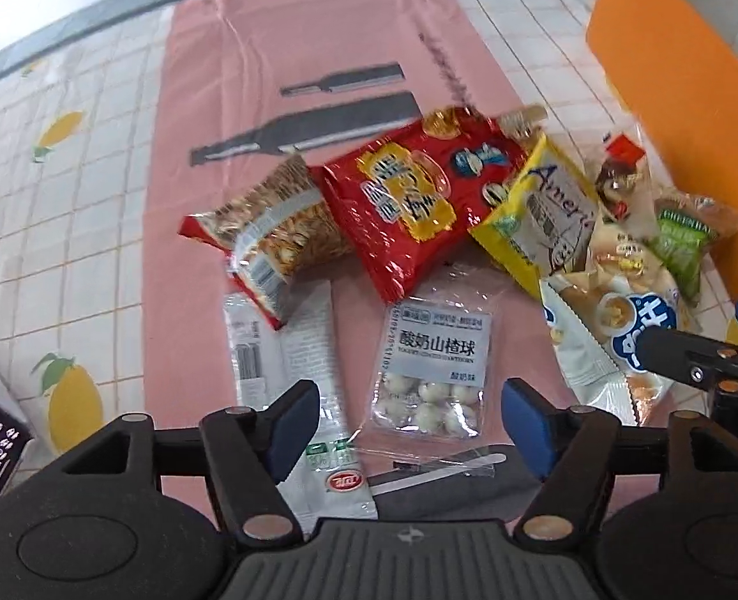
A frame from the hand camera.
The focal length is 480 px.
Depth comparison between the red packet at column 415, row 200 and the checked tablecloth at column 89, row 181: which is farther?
the checked tablecloth
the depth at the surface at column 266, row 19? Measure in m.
0.408 m
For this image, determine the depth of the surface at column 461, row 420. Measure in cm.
23.3 cm
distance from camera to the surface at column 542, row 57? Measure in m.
0.367 m
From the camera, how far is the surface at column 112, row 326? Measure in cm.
27.8 cm
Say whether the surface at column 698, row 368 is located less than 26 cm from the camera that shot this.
yes
